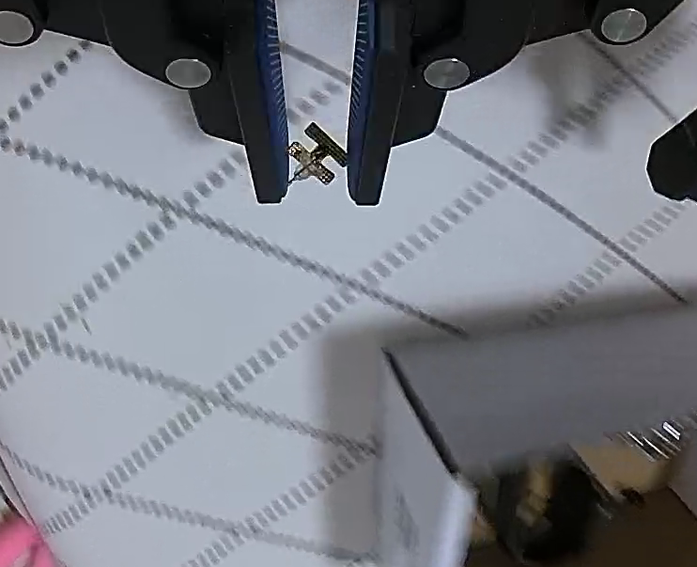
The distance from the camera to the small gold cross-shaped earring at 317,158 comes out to 126 mm.
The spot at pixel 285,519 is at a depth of 219 mm.
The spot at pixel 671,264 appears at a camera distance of 215 mm.
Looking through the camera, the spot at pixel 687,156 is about 129 mm away.
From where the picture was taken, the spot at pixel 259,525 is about 217 mm away.
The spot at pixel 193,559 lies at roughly 217 mm from the camera.
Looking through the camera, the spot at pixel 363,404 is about 206 mm away.
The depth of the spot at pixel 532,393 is 168 mm.
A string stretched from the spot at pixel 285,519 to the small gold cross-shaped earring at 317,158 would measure 154 mm.
